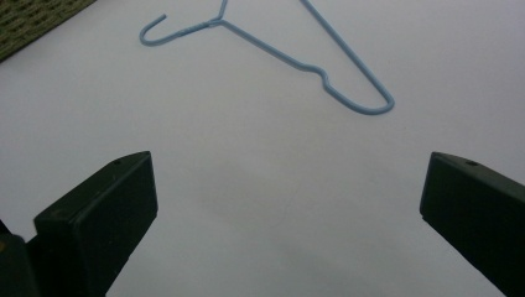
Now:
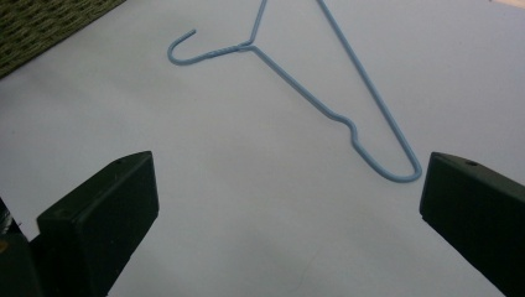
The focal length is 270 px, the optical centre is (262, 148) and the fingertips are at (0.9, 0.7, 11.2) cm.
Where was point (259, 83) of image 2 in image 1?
[230, 50]
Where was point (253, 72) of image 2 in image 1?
[224, 42]
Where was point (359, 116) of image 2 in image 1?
[329, 65]
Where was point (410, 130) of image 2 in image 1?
[379, 69]
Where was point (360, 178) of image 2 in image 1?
[335, 116]
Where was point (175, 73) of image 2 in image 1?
[148, 53]
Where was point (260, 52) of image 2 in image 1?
[230, 25]
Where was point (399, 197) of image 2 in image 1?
[375, 128]
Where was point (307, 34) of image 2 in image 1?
[274, 4]
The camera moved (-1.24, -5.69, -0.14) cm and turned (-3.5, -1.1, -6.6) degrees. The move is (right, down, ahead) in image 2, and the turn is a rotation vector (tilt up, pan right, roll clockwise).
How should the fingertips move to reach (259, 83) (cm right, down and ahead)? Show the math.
Match in image 1: (230, 50)
Lens distortion: small
With the camera's turn undone = (230, 50) rotated by (3.5, 1.1, 6.6) degrees = (247, 28)
Shift in y = 28 - 83 = -55 px
Pixels from centre = 28 - 148 = -120 px
Depth = (focal length * move down - pixels from centre * move ahead) / shift = (270 * (-5.69) - (-120) * (-0.14)) / (-55) = (-1536.3 - 16.8) / (-55) = -1553.1 / (-55) = 28.2 cm
Right of the camera = (x - centre x) * depth / focal length = (259 - 262) * 28.2 / 270 = -0.3 cm
Down from the camera = (y - centre y) * depth / focal length = (83 - 148) * 28.2 / 270 = -6.8 cm
Offset = (right, down, depth) - fingertips = (-0.3, -6.8, 28.2) - (0.9, 0.7, 11.2) = (-1.2, -7.5, 17.0) cm
Between the fingers? no
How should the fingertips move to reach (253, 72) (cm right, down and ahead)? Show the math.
Match in image 1: (224, 42)
Lens distortion: small
With the camera's turn undone = (224, 42) rotated by (3.5, 1.1, 6.6) degrees = (242, 19)
Shift in y = 19 - 72 = -53 px
Pixels from centre = 19 - 148 = -129 px
Depth = (focal length * move down - pixels from centre * move ahead) / shift = (270 * (-5.69) - (-129) * (-0.14)) / (-53) = (-1536.3 - 18.06) / (-53) = -1554.36 / (-53) = 29.3 cm
Right of the camera = (x - centre x) * depth / focal length = (253 - 262) * 29.3 / 270 = -1.0 cm
Down from the camera = (y - centre y) * depth / focal length = (72 - 148) * 29.3 / 270 = -8.2 cm
Offset = (right, down, depth) - fingertips = (-1.0, -8.2, 29.3) - (0.9, 0.7, 11.2) = (-1.9, -8.9, 18.1) cm
Between the fingers? no
